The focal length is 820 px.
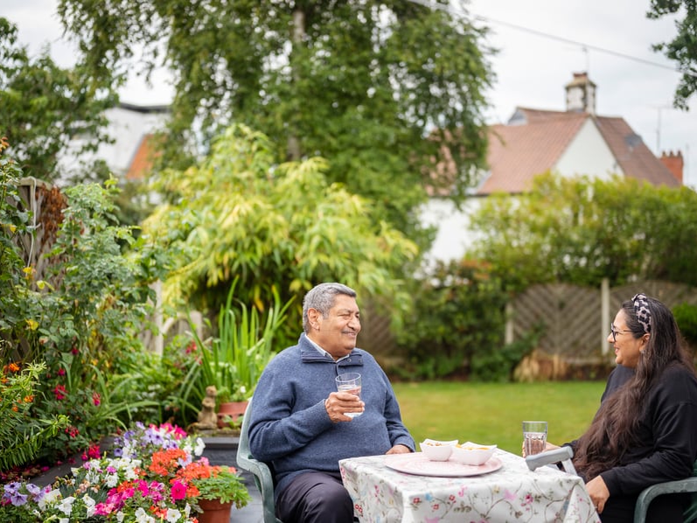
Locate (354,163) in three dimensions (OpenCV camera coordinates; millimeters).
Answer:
(81, -1303, 10836)

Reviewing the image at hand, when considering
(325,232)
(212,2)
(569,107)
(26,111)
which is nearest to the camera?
(325,232)

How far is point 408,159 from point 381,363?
3112 mm

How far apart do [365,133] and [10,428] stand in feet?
27.2

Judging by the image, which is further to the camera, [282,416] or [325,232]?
[325,232]

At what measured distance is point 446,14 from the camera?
11469 mm

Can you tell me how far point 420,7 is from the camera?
449 inches

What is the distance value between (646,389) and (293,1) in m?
9.80

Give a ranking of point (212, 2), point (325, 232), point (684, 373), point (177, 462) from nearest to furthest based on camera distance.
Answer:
point (684, 373)
point (177, 462)
point (325, 232)
point (212, 2)

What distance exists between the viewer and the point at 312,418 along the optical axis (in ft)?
9.23

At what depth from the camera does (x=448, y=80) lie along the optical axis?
11852 millimetres

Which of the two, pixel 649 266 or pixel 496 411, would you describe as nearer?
pixel 496 411

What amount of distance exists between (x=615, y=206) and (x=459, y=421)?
4861 mm

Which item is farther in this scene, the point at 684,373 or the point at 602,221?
the point at 602,221

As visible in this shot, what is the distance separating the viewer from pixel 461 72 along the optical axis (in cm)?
1155

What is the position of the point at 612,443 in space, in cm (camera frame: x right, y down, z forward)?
(90, 62, 278)

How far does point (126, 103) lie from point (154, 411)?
20.1 metres

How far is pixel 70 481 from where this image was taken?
3.20 m

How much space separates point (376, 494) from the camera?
2.32m

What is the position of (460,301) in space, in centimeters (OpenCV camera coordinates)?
(164, 58, 1198)

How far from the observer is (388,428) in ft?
10.6

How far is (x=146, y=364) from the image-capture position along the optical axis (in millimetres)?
5136

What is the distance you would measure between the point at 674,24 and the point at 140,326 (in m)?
4.15
